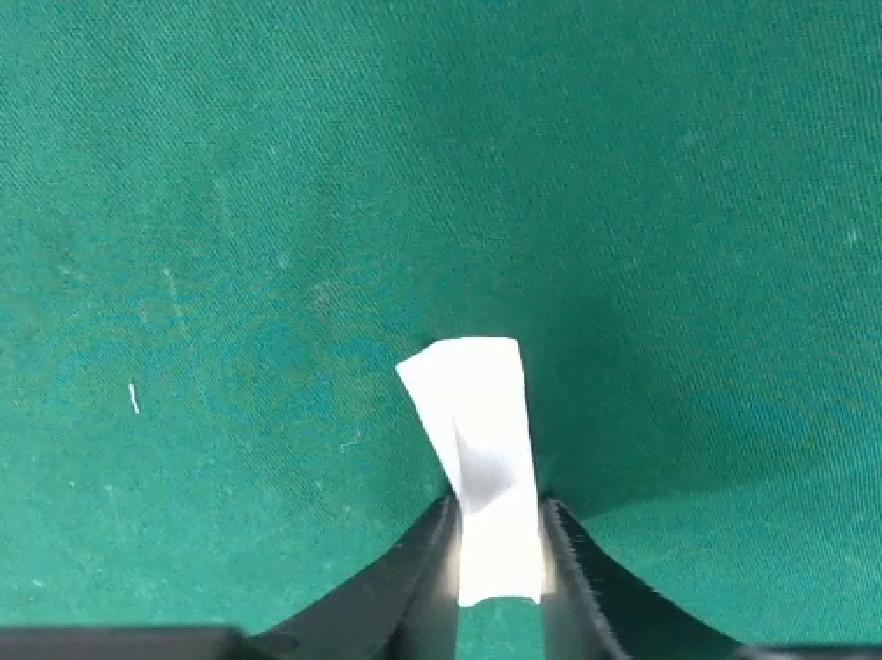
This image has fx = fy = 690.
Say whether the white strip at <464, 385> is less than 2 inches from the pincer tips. Yes
